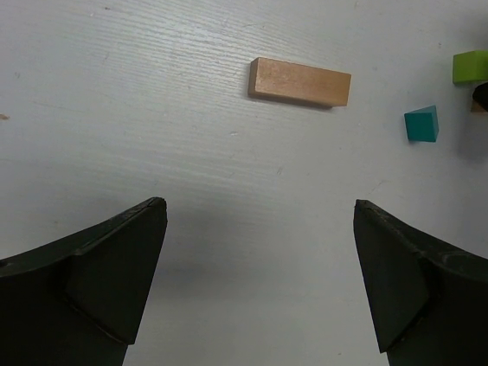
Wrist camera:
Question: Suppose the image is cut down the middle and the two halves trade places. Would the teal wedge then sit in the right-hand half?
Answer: no

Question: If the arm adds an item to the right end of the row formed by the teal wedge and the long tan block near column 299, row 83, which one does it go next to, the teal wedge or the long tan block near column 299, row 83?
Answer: the teal wedge

